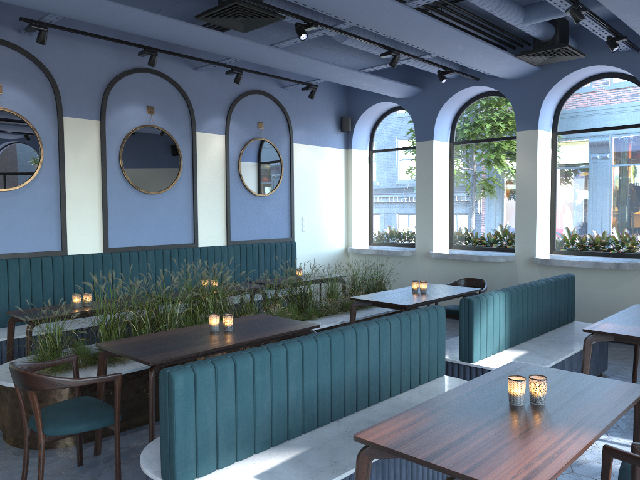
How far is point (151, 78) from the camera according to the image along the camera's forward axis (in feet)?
22.6

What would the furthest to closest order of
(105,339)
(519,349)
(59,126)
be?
1. (59,126)
2. (519,349)
3. (105,339)

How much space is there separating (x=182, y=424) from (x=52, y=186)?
15.0 feet

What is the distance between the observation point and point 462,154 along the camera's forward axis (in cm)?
864

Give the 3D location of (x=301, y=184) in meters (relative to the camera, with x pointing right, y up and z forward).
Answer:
(-0.30, 0.88, 8.82)

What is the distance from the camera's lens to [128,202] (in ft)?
22.0

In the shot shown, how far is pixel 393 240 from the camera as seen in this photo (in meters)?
9.60

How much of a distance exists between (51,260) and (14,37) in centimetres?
235

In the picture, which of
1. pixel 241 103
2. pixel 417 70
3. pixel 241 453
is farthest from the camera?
pixel 417 70

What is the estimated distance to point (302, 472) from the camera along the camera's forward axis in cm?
251

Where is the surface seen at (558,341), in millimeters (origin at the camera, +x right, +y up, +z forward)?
(2118, -906, 4942)

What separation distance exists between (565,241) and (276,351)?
19.9 feet

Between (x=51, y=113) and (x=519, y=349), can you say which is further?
(x=51, y=113)

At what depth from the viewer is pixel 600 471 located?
345 centimetres

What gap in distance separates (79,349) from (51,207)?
7.79ft

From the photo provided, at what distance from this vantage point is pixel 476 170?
27.9ft

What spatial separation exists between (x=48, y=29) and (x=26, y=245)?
233cm

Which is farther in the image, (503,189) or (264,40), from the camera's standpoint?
(503,189)

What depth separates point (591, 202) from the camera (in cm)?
738

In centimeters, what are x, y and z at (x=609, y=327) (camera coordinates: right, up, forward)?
(214, -65, 410)

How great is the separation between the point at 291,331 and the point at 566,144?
538cm

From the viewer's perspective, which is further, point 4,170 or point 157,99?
point 157,99

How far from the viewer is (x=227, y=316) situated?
4028 millimetres
